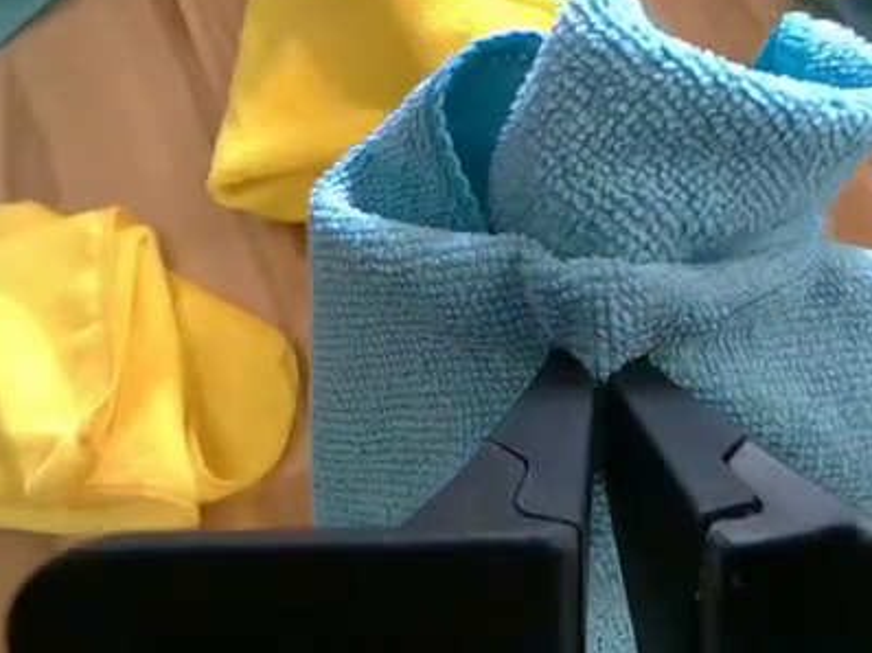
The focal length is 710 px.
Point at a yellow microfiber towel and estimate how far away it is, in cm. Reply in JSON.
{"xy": [88, 408], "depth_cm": 29.4}
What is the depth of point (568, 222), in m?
0.105
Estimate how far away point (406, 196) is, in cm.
12.6
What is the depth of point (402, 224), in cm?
11.5
